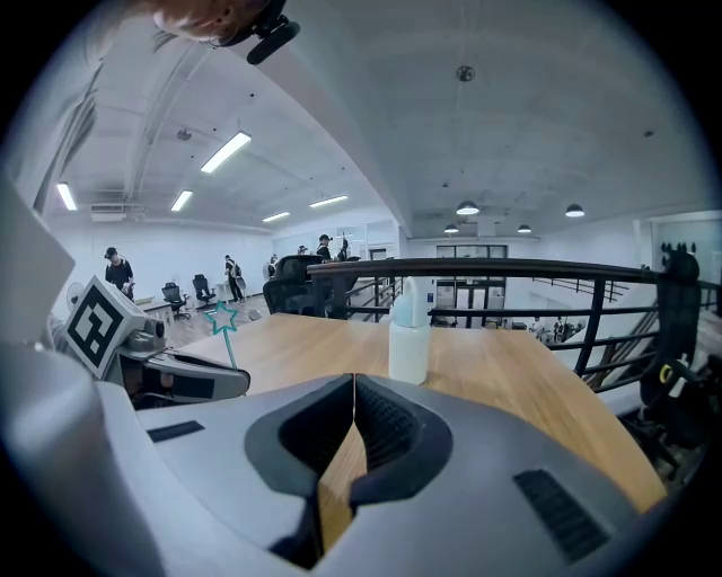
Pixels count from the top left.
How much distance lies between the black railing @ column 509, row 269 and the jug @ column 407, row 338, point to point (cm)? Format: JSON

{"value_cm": 61.5}

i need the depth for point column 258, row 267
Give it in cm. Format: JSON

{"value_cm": 556.2}

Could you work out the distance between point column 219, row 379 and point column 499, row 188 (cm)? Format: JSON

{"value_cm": 660.0}

